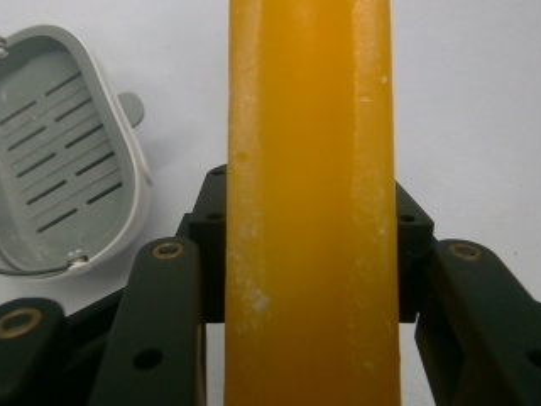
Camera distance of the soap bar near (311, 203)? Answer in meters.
roughly 0.071 m
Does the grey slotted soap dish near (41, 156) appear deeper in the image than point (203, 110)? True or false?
false
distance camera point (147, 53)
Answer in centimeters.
roughly 24.1 cm
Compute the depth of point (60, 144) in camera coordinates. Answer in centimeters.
roughly 18.9 cm
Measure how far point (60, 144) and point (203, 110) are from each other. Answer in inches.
roughly 3.4 in
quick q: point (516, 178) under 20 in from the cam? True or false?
true
